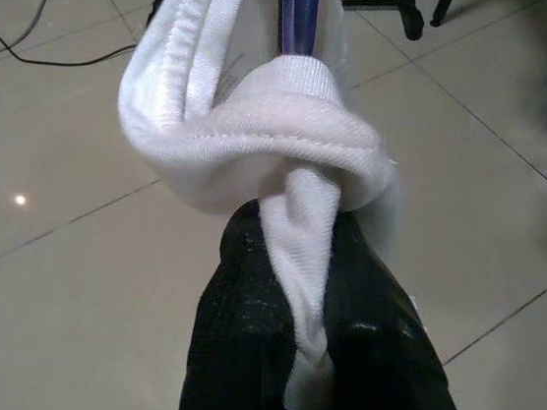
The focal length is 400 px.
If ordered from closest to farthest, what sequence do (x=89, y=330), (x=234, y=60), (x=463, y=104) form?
1. (x=234, y=60)
2. (x=89, y=330)
3. (x=463, y=104)

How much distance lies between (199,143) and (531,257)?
0.892 m

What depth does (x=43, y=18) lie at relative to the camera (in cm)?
108.6

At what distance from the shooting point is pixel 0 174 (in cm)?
84.4

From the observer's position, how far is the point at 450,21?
1089 mm

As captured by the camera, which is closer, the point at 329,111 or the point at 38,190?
the point at 329,111

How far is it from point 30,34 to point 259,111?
1.266 m

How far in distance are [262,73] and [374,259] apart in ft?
0.157

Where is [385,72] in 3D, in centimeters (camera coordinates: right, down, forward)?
(27.5, -32.8, 98.6)

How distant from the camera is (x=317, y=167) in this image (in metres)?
0.066

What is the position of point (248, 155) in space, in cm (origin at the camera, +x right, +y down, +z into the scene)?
(-0.4, -0.8, 6.9)

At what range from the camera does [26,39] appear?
3.413 ft

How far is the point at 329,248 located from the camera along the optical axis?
0.212 feet

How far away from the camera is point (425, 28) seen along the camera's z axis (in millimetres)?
1075

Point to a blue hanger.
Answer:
[297,1]

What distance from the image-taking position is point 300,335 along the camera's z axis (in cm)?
6.0

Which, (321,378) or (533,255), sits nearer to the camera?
(321,378)
